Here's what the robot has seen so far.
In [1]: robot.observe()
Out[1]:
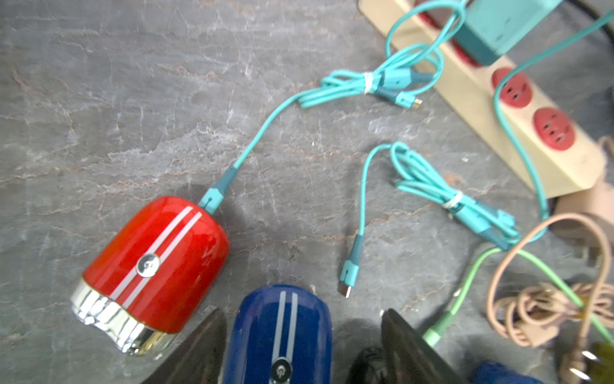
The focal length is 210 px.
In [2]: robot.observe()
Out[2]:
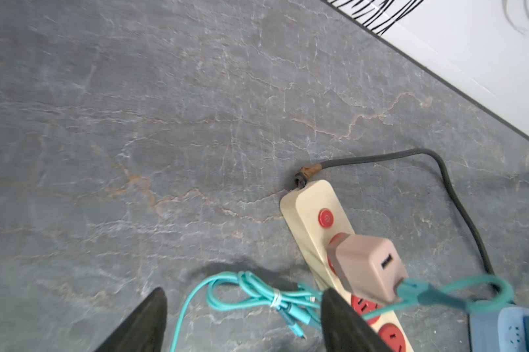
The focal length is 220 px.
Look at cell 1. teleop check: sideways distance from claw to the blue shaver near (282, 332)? To line the gripper up with the blue shaver near (282, 332), it needs to move 1.1 centimeters left.
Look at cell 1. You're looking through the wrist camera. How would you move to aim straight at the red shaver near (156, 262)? Getting the TCP in line with the red shaver near (156, 262) takes 7.4 centimeters left and 1.1 centimeters up.
